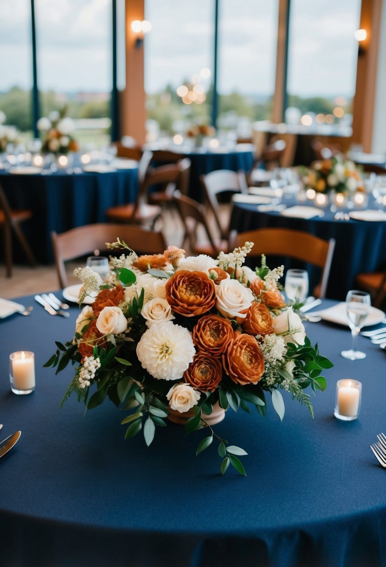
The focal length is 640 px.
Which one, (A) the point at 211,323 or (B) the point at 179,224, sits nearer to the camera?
(A) the point at 211,323

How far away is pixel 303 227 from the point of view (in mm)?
4051

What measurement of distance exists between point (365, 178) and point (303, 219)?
3.97ft

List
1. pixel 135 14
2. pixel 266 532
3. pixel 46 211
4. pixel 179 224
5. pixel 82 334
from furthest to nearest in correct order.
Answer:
1. pixel 135 14
2. pixel 179 224
3. pixel 46 211
4. pixel 82 334
5. pixel 266 532

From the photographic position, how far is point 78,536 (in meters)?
1.11

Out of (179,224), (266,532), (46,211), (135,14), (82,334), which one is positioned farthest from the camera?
(135,14)

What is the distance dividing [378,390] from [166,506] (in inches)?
29.2

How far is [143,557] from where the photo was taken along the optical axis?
1.11m

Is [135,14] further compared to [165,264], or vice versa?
[135,14]

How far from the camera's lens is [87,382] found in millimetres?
1204

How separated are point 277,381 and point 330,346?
0.70 metres

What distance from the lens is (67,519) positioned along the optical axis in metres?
1.13

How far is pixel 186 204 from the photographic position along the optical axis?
155 inches

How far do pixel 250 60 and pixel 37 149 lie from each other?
595 centimetres

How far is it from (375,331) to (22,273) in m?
4.19

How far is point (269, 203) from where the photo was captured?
4.51 metres

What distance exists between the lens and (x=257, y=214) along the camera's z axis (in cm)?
425

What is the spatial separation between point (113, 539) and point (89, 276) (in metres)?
0.56

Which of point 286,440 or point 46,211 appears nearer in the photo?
point 286,440

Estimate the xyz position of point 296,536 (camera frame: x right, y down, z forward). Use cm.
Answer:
(18, 45, 114)

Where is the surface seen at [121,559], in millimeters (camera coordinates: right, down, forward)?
(-123, 473, 1107)

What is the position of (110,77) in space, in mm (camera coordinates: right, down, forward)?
(-1249, -3098, 9719)

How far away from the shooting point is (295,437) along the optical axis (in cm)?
144
